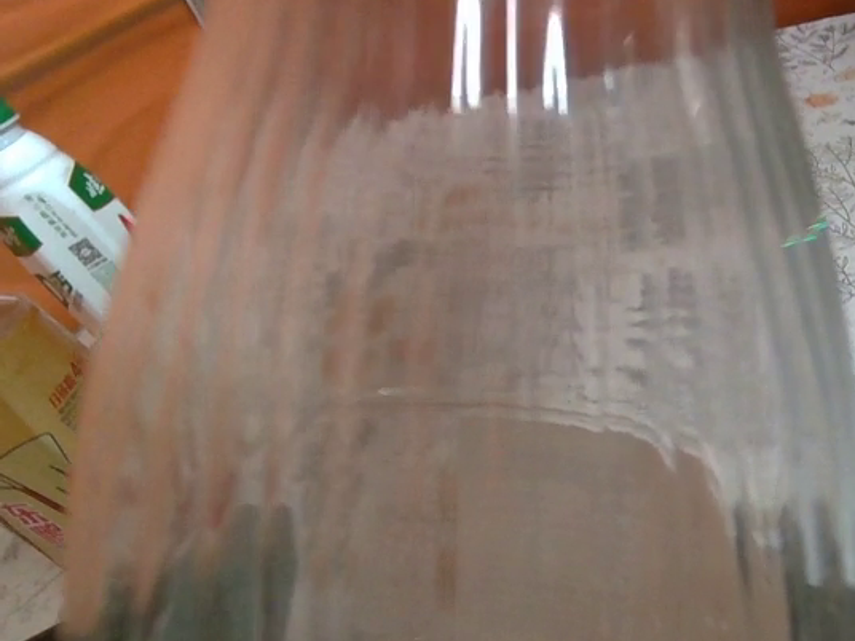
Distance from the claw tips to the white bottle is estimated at 0.357 m.
